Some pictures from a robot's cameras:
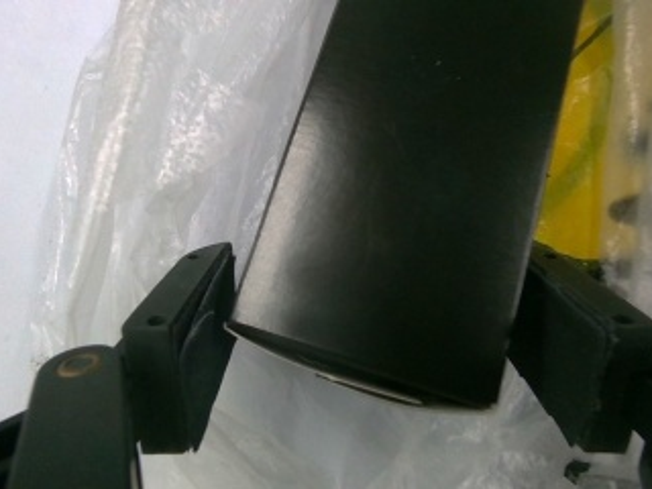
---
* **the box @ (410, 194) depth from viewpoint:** 3.0 inches
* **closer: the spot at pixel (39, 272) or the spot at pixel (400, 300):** the spot at pixel (400, 300)
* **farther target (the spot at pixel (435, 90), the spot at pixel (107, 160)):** the spot at pixel (107, 160)
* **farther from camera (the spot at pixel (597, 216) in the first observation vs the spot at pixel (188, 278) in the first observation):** the spot at pixel (597, 216) in the first observation
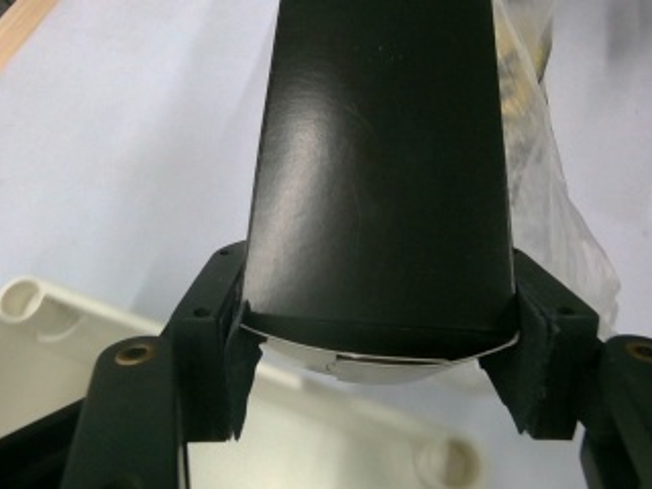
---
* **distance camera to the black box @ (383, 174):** 3.5 inches
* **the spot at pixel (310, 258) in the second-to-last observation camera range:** 2.9 inches
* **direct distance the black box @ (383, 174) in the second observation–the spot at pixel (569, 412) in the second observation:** 2.1 inches
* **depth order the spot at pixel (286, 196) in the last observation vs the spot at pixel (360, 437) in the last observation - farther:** the spot at pixel (360, 437) in the last observation
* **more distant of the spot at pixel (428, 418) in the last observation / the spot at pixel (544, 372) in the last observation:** the spot at pixel (428, 418) in the last observation
